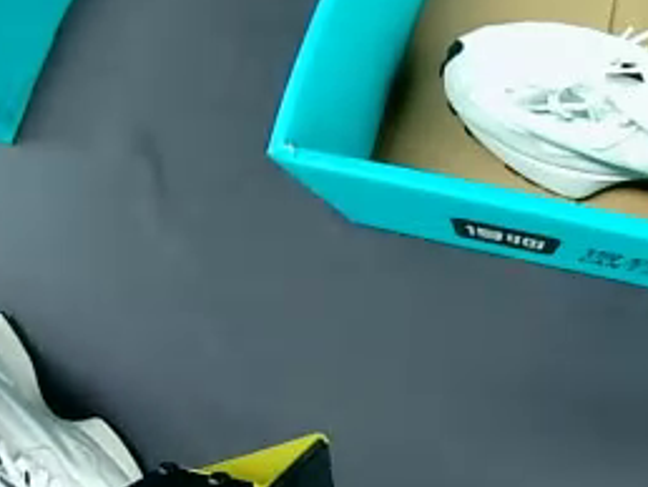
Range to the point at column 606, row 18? About 12.8 in.
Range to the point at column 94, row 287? About 17.1 in.
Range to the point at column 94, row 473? About 15.6 in.
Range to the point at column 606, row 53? About 9.5 in.
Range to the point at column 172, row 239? About 16.2 in.
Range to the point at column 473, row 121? About 12.0 in.
